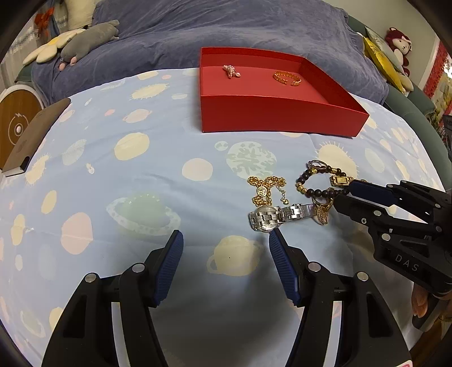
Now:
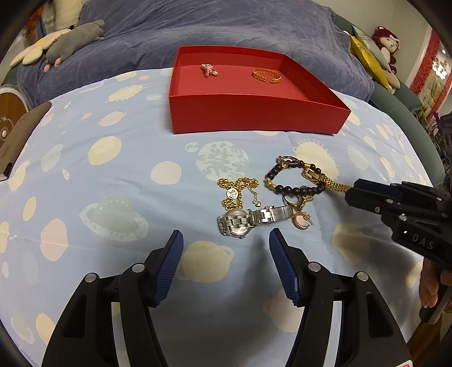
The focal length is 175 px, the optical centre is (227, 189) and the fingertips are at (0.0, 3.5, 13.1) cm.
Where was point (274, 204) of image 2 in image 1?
[301, 202]
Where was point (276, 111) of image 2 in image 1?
[301, 113]
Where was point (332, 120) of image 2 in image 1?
[351, 124]
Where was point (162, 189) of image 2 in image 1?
[193, 185]
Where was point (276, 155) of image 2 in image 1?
[305, 161]
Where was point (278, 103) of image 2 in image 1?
[300, 106]
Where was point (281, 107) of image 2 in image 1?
[303, 110]
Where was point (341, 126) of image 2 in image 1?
[359, 129]
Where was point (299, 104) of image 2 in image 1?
[319, 107]
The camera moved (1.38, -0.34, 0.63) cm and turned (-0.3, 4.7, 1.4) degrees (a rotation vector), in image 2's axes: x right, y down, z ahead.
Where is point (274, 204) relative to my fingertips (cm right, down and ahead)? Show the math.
Same point in image 1: (301, 202)
Lens distortion: too large to triangulate
Depth by eye ≈ 15.3 cm
Right of the camera = (x − centre x) × depth ÷ focal length = (274 − 227) × 15.3 ÷ 175 = 4.1 cm
Down from the camera = (y − centre y) × depth ÷ focal length = (204 − 189) × 15.3 ÷ 175 = 1.3 cm
Offset = (right, down, depth) − fingertips = (4.1, 1.3, 15.3) − (0.0, 3.5, 13.1) = (4.1, -2.2, 2.2) cm
Between the fingers? no
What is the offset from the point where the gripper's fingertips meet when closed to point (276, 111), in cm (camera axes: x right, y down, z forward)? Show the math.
Same point in image 1: (301, 113)
Lens distortion: too large to triangulate
Depth by eye ≈ 17.8 cm
Right of the camera ≈ 5.6 cm
Down from the camera ≈ -8.9 cm
Offset = (right, down, depth) − fingertips = (5.6, -8.9, 17.8) − (0.0, 3.5, 13.1) = (5.6, -12.4, 4.7) cm
Between the fingers? no
